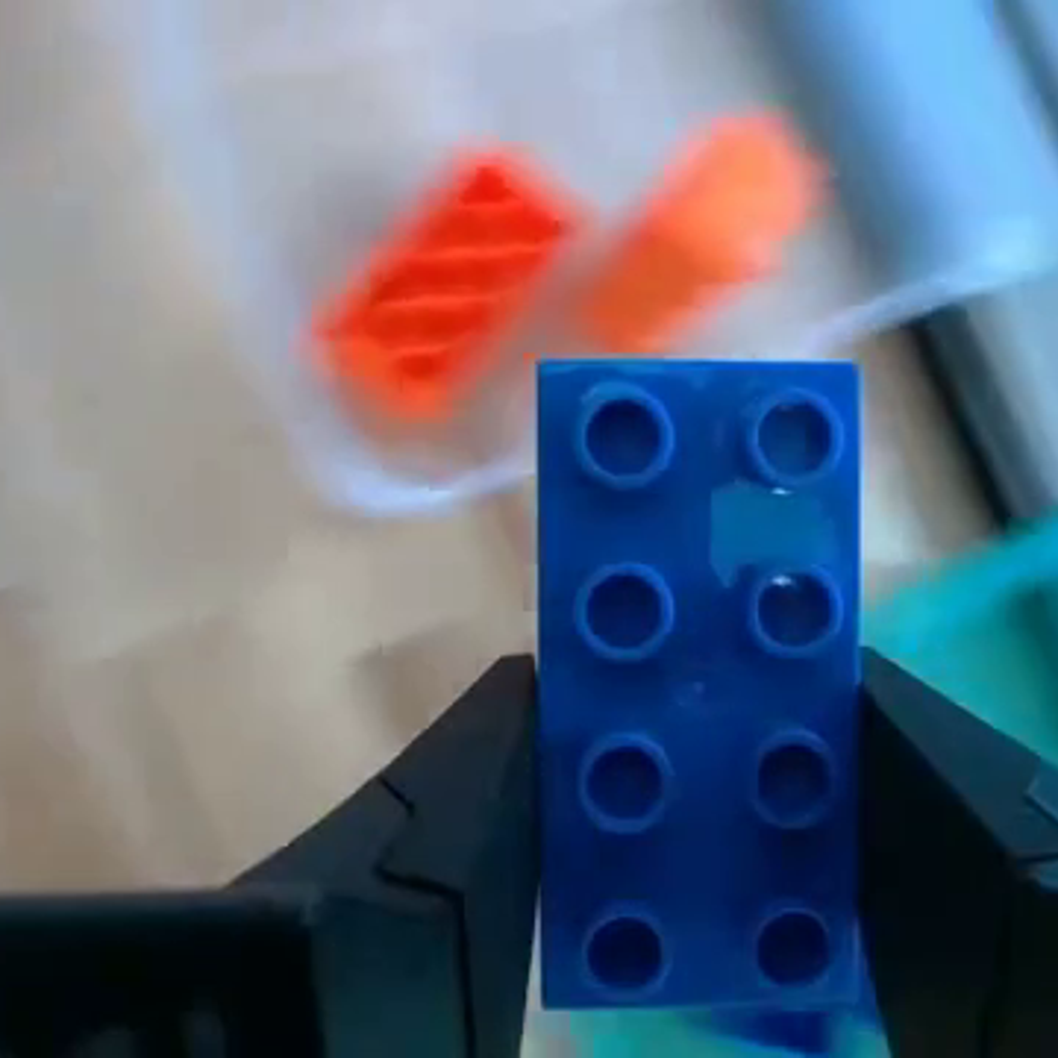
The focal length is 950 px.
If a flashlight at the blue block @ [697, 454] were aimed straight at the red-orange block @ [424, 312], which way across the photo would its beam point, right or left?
left
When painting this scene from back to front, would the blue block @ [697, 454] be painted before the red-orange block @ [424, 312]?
no
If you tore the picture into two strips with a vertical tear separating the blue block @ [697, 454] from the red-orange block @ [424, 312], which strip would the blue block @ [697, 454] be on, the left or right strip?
right
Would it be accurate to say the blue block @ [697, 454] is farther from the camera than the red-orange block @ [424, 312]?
no
